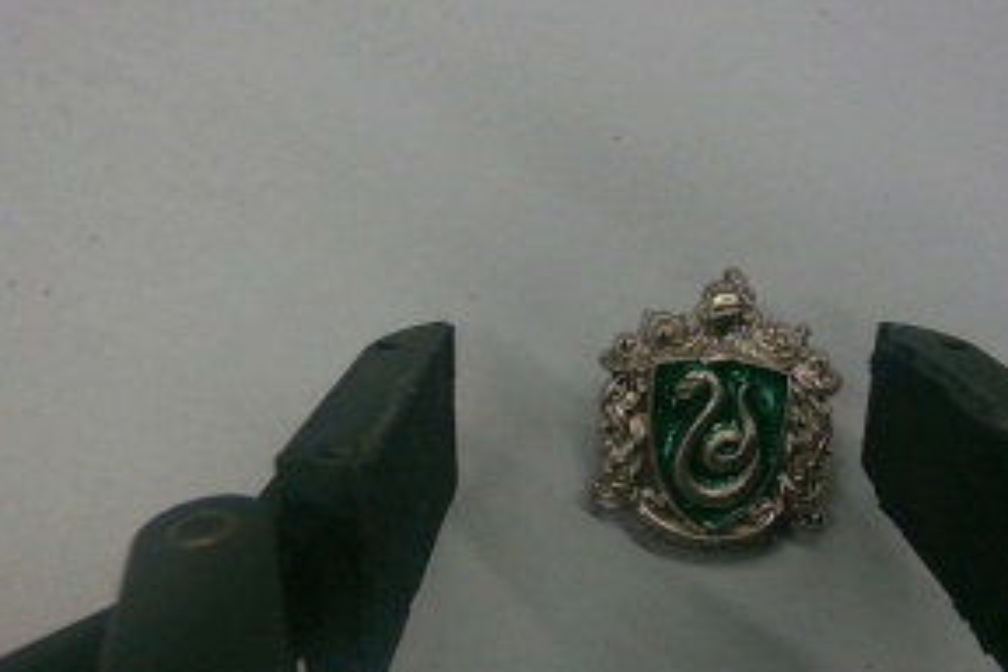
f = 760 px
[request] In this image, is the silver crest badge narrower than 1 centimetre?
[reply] No.
